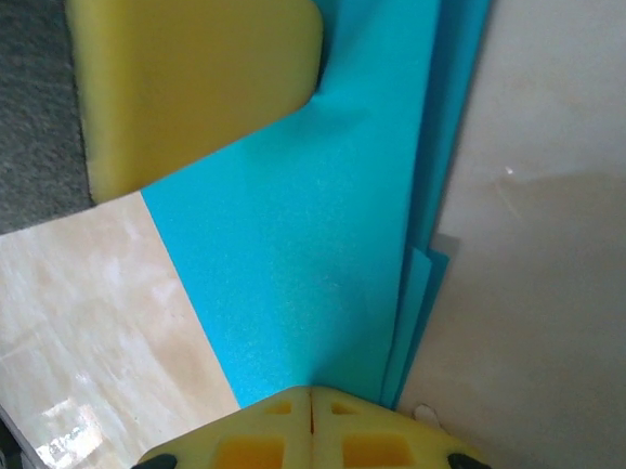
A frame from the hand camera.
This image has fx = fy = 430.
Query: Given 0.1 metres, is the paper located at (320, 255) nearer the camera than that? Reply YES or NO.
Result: YES
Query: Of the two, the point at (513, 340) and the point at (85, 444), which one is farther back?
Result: the point at (85, 444)
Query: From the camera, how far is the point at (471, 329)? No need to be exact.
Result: 0.07 metres
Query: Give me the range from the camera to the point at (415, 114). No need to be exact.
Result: 0.06 metres
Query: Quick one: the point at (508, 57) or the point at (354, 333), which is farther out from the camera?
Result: the point at (354, 333)
